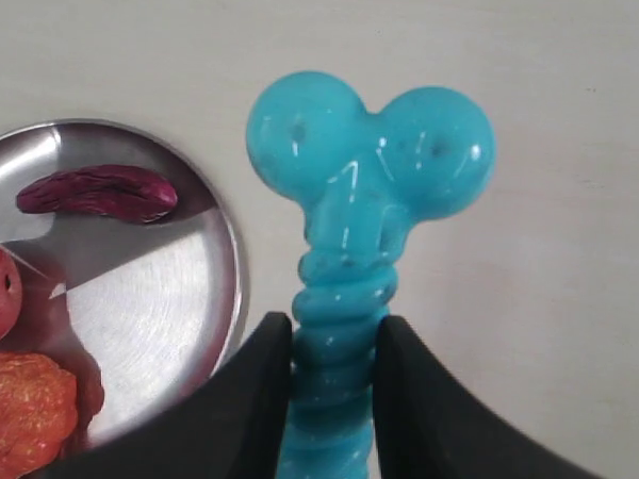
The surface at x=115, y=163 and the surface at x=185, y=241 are 8.1 cm apart.
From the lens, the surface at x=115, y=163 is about 40.3 cm away.
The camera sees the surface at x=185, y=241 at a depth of 40.0 cm.
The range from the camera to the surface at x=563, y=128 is 42.0 cm.
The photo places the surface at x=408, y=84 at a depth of 42.8 cm.
